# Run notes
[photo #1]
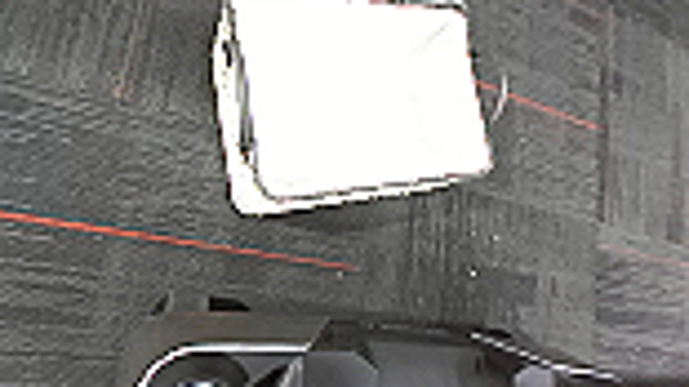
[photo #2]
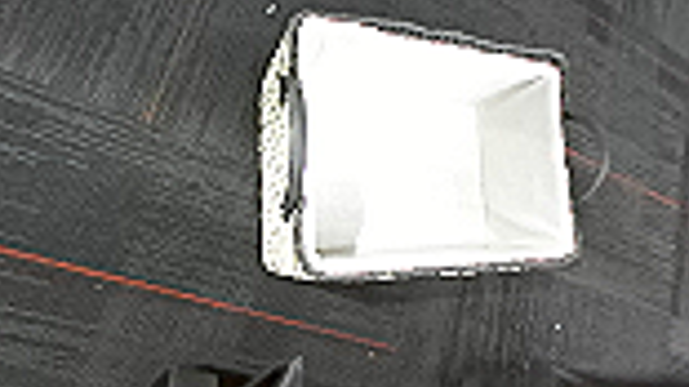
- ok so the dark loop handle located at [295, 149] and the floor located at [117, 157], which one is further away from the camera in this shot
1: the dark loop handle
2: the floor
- 2
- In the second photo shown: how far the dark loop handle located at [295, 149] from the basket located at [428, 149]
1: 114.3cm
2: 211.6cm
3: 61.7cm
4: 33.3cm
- 4
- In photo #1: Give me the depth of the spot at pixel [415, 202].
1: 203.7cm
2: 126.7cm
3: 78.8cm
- 3
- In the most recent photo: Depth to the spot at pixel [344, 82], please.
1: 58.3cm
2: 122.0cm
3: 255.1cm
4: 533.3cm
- 1
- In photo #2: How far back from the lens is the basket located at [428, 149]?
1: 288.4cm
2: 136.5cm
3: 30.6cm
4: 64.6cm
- 4
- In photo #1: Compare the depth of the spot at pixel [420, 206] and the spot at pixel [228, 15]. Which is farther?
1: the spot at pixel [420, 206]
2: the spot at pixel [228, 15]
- 1
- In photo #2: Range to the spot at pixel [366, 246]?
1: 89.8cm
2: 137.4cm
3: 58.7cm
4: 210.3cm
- 3
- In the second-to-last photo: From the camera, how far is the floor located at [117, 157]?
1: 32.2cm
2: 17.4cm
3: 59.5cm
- 3
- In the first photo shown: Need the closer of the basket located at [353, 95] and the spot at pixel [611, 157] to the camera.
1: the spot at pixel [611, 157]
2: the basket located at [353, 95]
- 2
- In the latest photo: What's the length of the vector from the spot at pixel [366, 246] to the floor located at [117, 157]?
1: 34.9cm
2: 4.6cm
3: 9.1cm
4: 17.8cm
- 1
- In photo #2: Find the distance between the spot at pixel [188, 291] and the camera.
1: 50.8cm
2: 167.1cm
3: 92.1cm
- 1
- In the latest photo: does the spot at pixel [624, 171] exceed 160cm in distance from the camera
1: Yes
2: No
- 2
